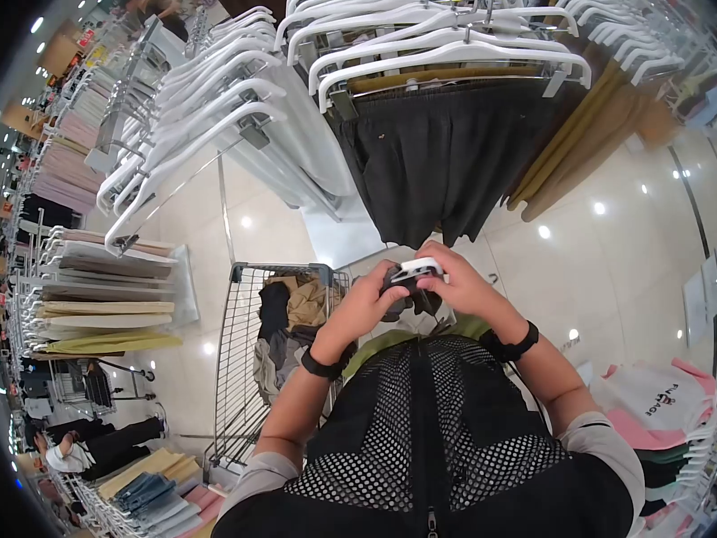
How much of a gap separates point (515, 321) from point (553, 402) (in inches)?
7.04

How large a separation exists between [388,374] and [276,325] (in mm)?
724

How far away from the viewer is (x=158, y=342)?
67.33 inches

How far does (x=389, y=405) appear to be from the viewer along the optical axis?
32.1 centimetres

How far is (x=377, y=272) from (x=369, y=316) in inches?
2.69

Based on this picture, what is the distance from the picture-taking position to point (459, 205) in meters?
0.634

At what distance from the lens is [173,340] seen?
165.8 cm

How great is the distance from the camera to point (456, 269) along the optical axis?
1.308ft

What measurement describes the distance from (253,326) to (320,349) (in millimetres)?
695

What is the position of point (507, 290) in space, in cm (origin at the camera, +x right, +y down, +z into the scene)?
(86.9, 12.8, 144.6)

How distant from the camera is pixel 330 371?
1.392 ft

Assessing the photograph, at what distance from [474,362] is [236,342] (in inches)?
31.73

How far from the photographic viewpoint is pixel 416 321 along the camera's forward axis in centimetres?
150.1

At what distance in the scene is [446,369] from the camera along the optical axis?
37.9 centimetres

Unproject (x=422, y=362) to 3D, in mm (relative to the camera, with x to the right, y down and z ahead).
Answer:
(94, 141, 390)

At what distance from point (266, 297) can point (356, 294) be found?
28.40 inches

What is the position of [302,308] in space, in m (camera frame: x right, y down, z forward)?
(-0.207, 0.145, 1.002)

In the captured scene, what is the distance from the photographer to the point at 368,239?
1491 millimetres
